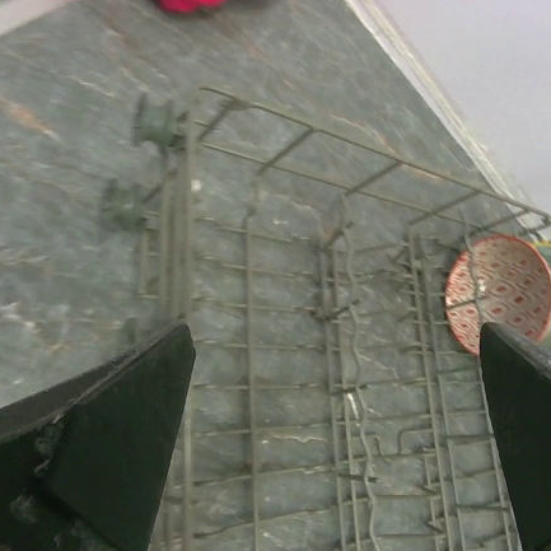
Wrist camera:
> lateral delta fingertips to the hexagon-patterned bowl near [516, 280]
Right: 18 centimetres
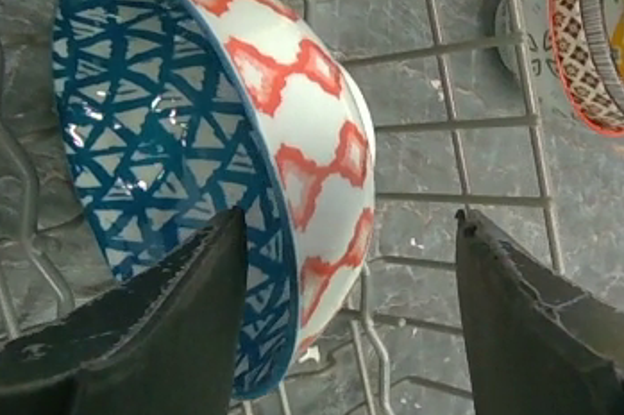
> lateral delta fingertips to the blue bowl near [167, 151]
Left: 6 centimetres
